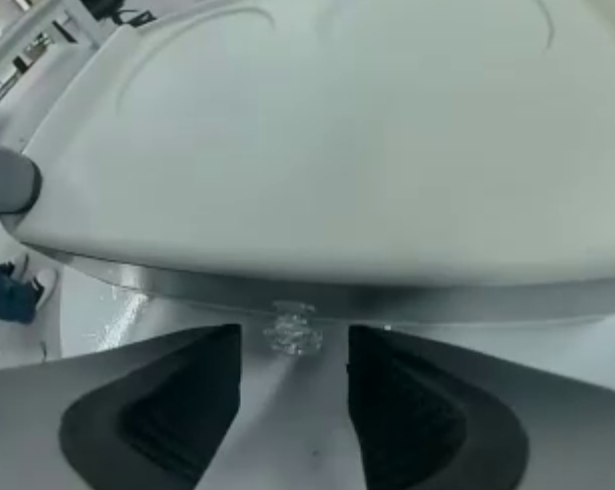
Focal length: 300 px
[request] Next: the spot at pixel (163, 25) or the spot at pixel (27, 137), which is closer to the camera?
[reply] The spot at pixel (163, 25).
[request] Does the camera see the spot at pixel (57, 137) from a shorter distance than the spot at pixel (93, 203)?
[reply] Nope.
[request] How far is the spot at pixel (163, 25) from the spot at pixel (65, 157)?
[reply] 9.8 centimetres.
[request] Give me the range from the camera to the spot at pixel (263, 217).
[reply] 7.3 centimetres.
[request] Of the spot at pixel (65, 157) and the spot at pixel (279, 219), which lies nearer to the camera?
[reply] The spot at pixel (279, 219).
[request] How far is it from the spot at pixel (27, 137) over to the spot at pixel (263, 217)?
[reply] 97.4 centimetres.
